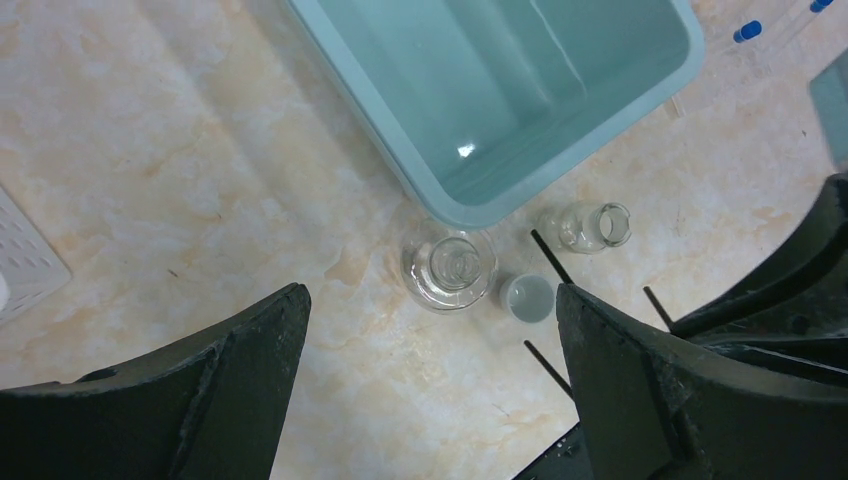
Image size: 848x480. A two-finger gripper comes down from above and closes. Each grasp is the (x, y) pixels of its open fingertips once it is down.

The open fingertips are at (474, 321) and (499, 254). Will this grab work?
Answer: No

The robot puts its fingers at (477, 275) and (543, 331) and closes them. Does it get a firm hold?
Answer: Yes

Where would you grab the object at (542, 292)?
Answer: [[507, 329], [524, 260]]

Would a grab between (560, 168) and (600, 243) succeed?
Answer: No

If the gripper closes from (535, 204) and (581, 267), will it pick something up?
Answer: No

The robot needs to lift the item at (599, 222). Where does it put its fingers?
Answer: [[572, 195], [608, 259]]

